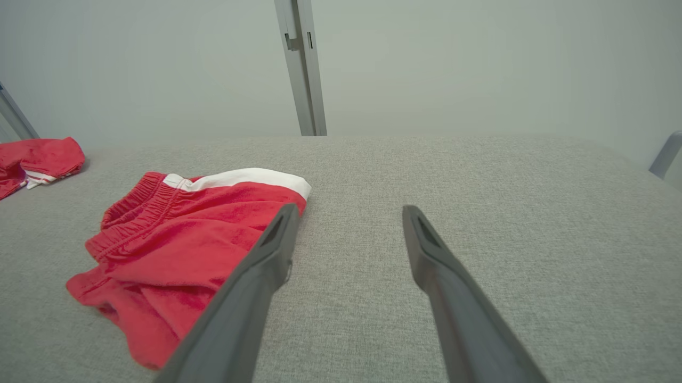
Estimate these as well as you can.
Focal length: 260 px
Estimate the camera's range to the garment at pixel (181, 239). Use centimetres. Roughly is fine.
approximately 20 cm
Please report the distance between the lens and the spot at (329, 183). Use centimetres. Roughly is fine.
approximately 31 cm
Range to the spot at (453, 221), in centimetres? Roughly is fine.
approximately 24 cm
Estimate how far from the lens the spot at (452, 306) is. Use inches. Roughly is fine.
approximately 3 in
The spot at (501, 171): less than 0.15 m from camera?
no
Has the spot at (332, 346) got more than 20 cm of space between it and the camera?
no
